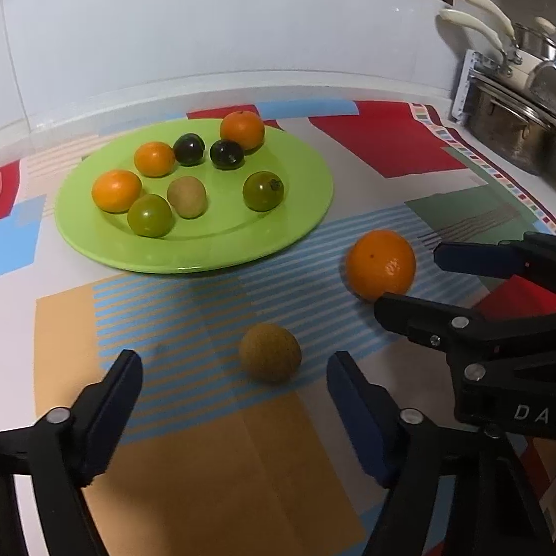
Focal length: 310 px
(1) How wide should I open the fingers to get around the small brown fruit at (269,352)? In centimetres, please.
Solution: 2.9 centimetres
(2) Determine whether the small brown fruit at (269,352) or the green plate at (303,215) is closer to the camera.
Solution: the small brown fruit
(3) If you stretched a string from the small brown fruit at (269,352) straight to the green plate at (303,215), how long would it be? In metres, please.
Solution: 0.102 metres
